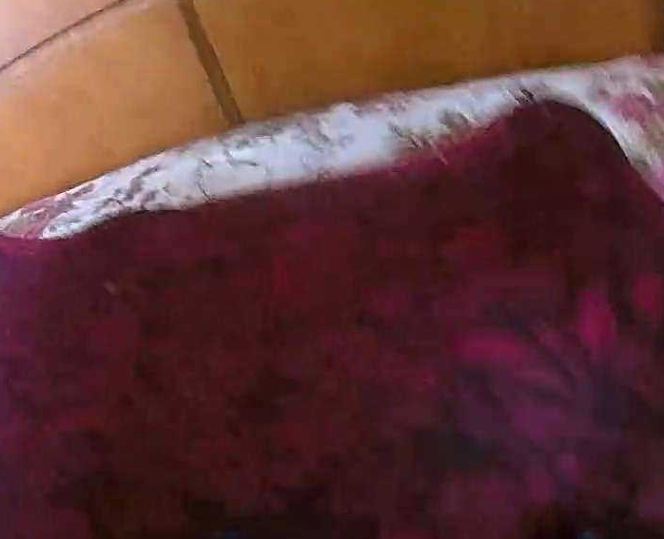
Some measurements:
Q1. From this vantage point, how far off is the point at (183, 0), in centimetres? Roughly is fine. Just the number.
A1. 52

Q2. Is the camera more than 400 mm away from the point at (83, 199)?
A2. Yes.

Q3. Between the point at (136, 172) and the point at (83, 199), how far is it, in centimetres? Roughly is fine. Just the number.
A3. 6

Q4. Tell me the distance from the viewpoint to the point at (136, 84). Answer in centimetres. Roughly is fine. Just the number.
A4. 57

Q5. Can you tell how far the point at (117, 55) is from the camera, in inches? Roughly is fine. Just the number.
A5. 22

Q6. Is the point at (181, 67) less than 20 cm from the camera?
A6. No.

